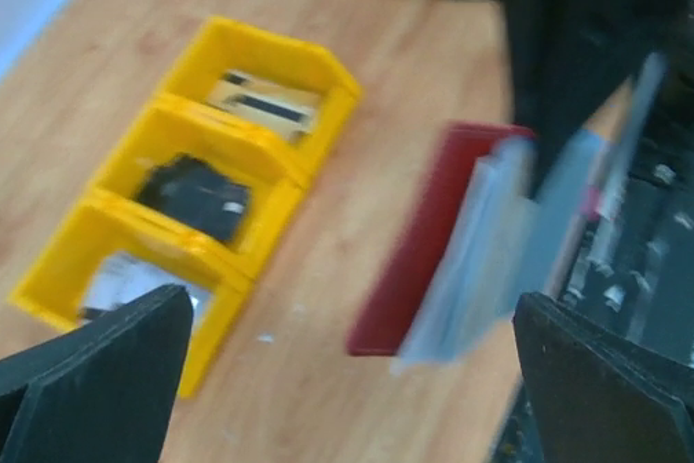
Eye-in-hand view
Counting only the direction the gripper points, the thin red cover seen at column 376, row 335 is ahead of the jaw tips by 3.3 cm.
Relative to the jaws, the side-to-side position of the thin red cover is 1.2 cm to the right.
